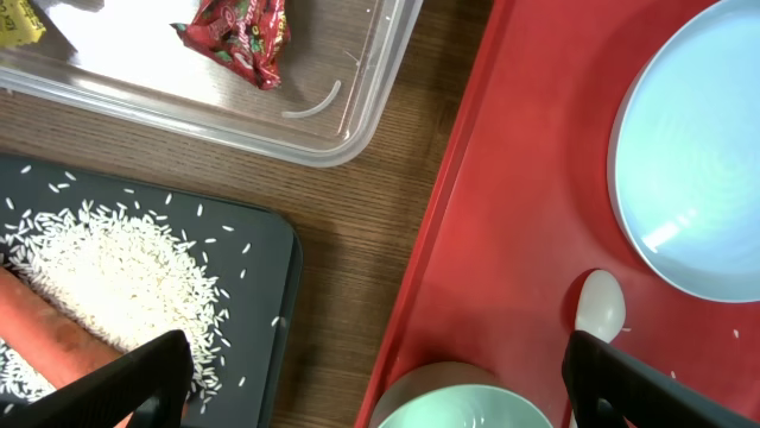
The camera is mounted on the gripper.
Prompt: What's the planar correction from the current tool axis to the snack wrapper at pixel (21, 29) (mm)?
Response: left by 179 / up by 71

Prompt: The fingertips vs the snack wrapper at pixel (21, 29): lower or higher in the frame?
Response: lower

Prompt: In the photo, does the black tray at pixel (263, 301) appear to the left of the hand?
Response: yes

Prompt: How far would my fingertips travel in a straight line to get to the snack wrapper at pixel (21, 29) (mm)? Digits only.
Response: 240

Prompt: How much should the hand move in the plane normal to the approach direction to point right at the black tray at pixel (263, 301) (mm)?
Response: left by 71 / down by 79

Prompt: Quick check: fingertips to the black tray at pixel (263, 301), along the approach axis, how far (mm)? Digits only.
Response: 117

